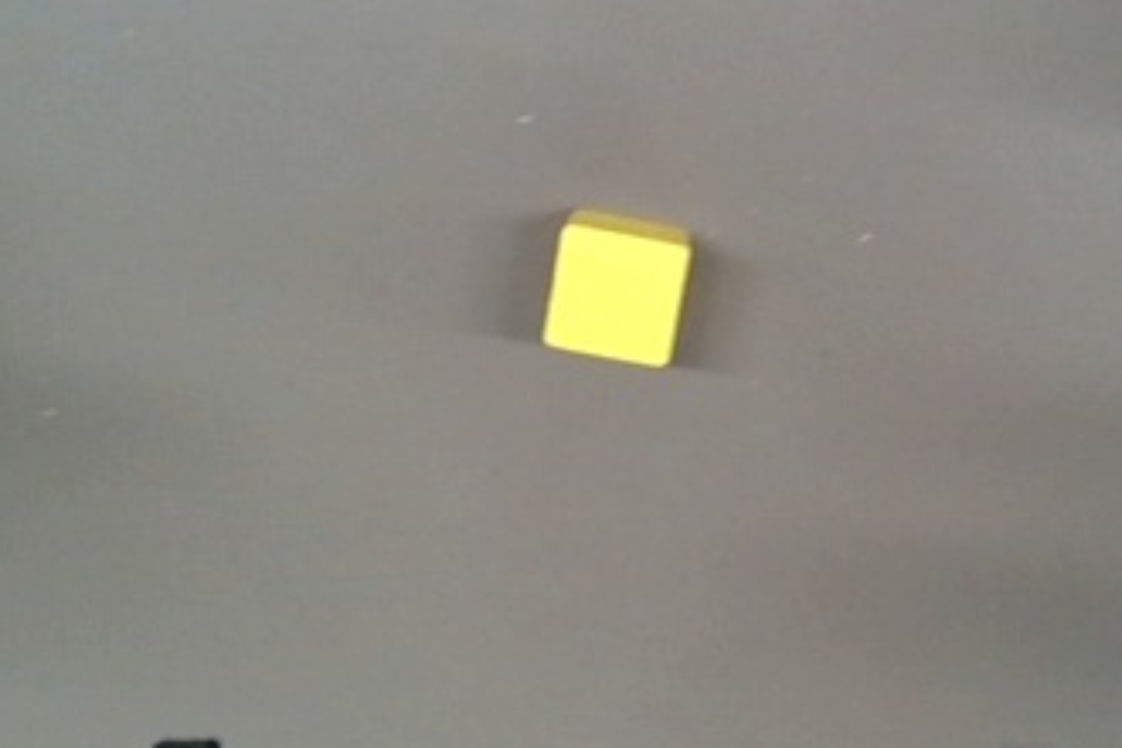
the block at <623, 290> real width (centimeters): 5
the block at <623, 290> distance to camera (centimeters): 52
